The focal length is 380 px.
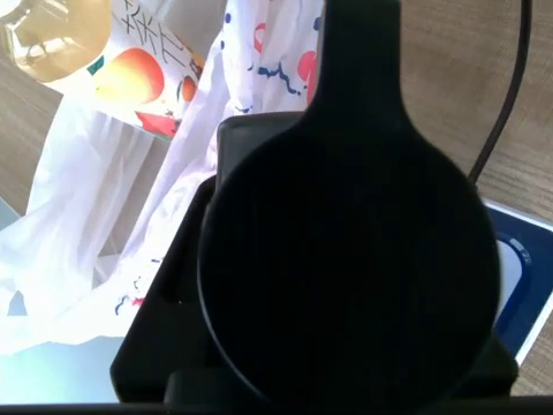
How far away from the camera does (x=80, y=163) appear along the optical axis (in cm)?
30.2

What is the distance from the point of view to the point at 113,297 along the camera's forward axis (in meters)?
0.248

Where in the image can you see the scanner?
(544, 271)

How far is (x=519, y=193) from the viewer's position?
226 millimetres

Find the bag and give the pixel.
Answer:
[68,231]

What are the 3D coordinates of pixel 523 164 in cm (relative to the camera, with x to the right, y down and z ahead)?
(14.4, -2.5, 22.7)

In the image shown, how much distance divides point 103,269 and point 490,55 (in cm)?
32.9

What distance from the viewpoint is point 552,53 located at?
0.744 ft

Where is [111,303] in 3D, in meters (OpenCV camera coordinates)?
(-0.114, 0.066, 0.249)

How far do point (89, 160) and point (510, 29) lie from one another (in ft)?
1.040

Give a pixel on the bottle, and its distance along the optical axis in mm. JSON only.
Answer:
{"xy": [68, 28], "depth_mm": 179}

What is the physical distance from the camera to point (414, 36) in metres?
0.256

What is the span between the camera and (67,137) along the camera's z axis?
0.972 ft

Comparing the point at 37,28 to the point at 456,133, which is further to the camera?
the point at 456,133

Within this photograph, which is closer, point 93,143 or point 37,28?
point 37,28

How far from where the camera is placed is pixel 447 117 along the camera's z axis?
244mm

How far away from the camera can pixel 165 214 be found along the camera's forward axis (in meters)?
0.226

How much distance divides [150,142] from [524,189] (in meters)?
0.271

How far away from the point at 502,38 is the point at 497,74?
0.074 feet

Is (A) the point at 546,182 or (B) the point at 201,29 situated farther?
(B) the point at 201,29
